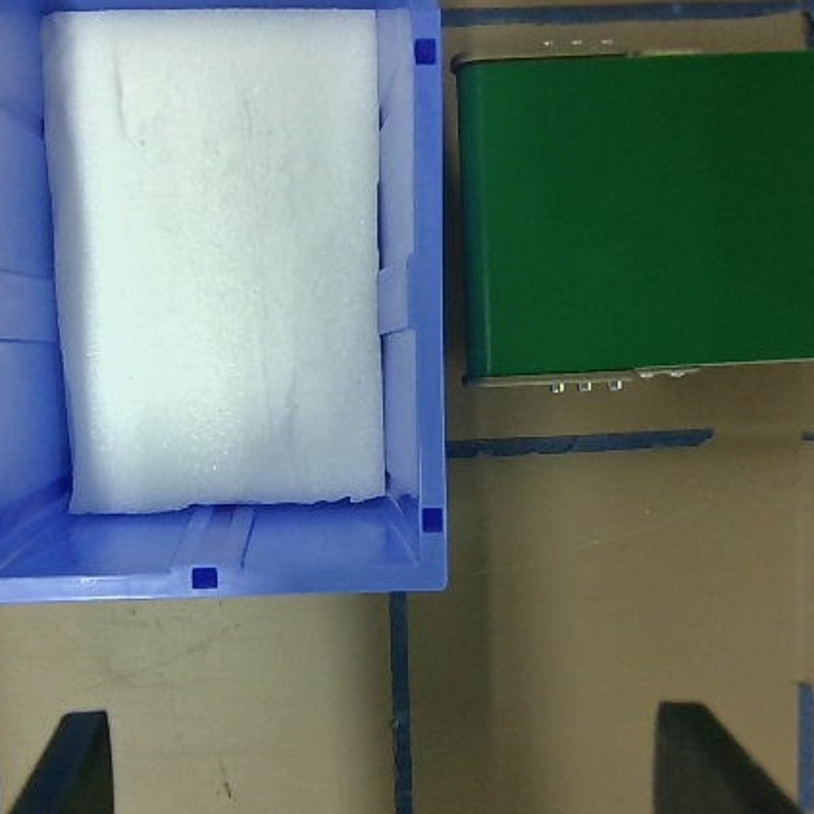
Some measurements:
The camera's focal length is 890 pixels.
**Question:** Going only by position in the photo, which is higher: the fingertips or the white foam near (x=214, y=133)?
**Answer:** the white foam near (x=214, y=133)

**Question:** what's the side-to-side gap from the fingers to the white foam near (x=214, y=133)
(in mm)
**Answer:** left by 63

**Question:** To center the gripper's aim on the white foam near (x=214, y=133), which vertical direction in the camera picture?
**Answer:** up

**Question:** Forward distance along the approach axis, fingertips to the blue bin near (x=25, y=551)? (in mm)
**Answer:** 242

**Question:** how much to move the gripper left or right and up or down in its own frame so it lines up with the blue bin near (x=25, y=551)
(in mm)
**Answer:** left by 142, down by 34

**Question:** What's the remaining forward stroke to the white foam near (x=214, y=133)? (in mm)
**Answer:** 322

